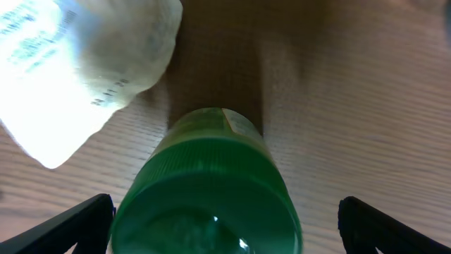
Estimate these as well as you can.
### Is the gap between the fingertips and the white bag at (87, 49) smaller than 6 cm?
No

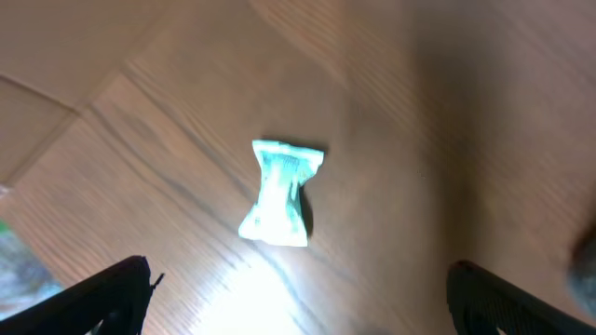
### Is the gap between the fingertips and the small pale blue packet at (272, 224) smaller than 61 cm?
Yes

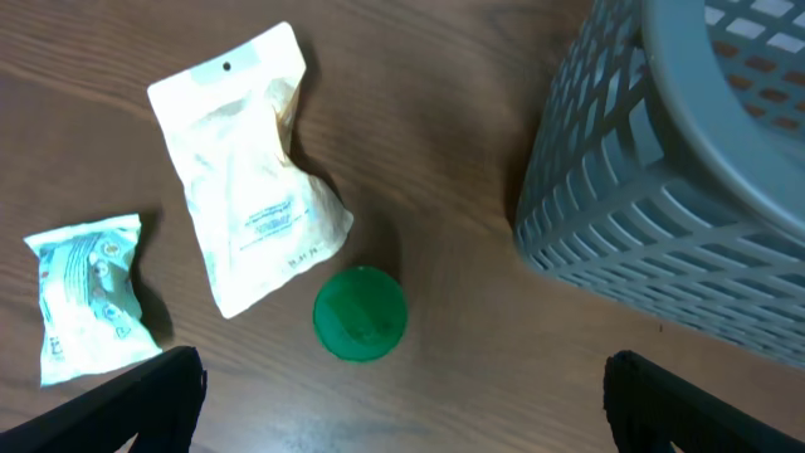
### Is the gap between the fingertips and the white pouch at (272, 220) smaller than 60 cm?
Yes

